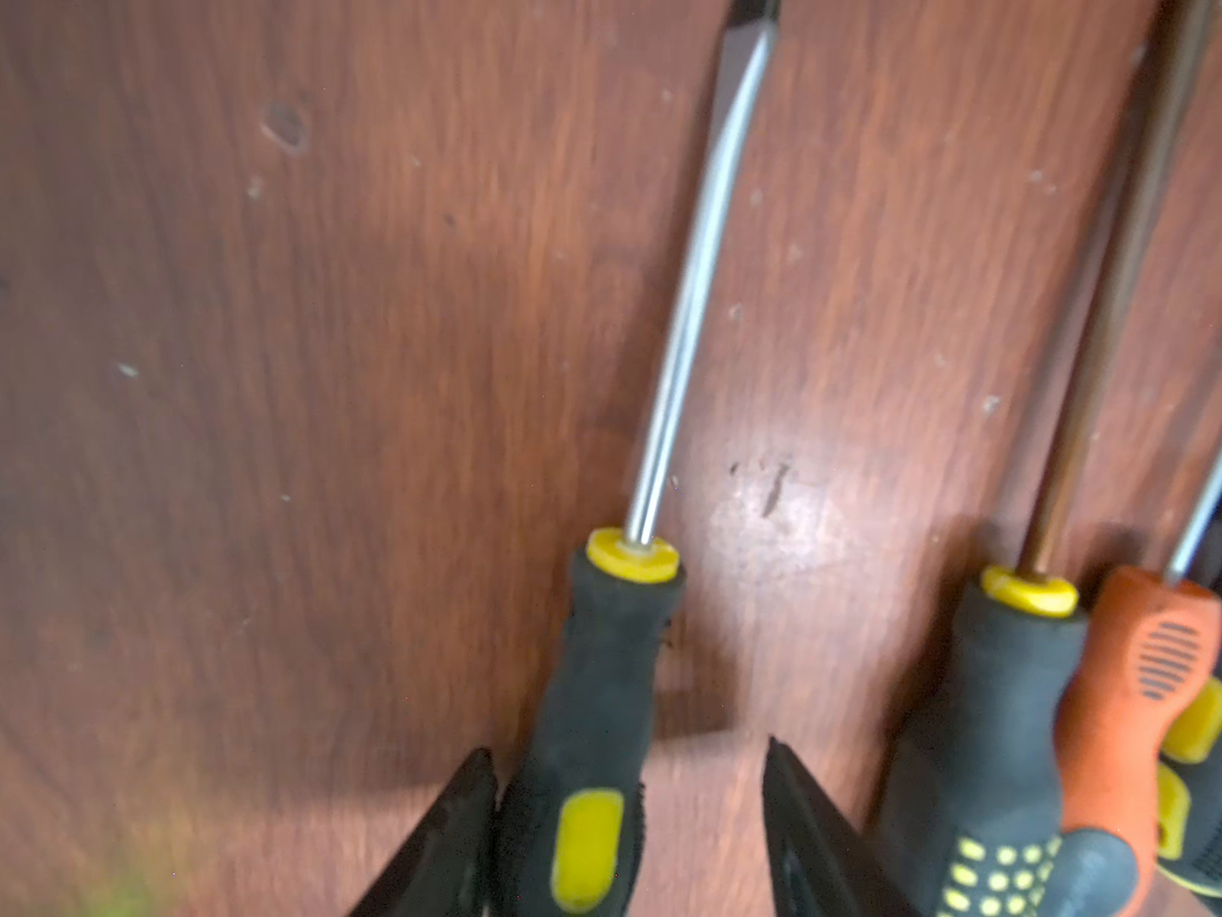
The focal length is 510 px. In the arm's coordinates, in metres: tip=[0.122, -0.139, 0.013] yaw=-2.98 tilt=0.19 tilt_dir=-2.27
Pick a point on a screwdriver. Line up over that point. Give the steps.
Screwdriver: at (571, 816)
Spot straight below the gripper: (630, 767)
Offset right in the image ≈ -0.011 m
Offset up in the image ≈ 0.009 m (measured parallel to the ground, though from here the point appears below the landing spot)
Image right, in the arm's axes = (cos(yaw), sin(yaw)) = (cos(-2.98), sin(-2.98)) = (-0.987, -0.161)
Image up, in the arm's axes = (-sin(yaw), cos(yaw)) = (0.161, -0.987)
Move = offset right × image right + offset up × image up = -0.011 × (-0.987, -0.161) + 0.009 × (0.161, -0.987) = (0.012, -0.007) m
Target = tip + move = (0.122, -0.139) + (0.012, -0.007) = (0.134, -0.146) m
Distance to move = √(0.012² + (-0.007)²) = 0.014 m
Lined up before the move (within 0.02 m)? 0.014 < 0.02, so yes
